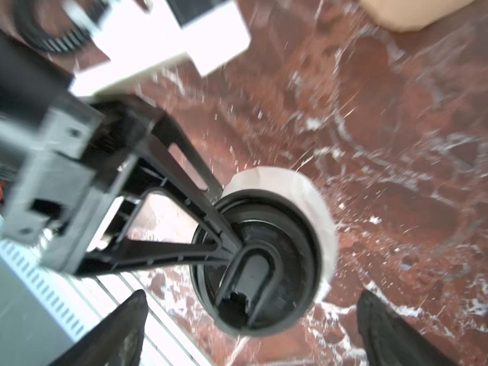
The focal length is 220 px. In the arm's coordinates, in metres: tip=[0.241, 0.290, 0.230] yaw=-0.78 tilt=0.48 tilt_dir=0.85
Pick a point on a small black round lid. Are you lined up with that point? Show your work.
Small black round lid: pixel (256, 293)
Where the gripper would land: (253, 267)
Offset right in the picture ~ 0.001 m
Offset up in the picture ~ -0.014 m
Picture right, in the arm's axes = (cos(yaw), sin(yaw)) = (cos(-0.78), sin(-0.78)) = (0.711, -0.703)
Picture up, in the arm's axes = (-sin(yaw), cos(yaw)) = (0.703, 0.711)
Move = offset right * picture right + offset up * picture up = 0.001 * (0.711, -0.703) + (-0.014) * (0.703, 0.711) = (-0.009, -0.011) m
Goal = tip + move = (0.241, 0.290) + (-0.009, -0.011) = (0.232, 0.279) m
Distance to move = sqrt((-0.009)**2 + (-0.011)**2) = 0.014 m
Lined up (within 0.02 m)? 0.014 < 0.02, so yes
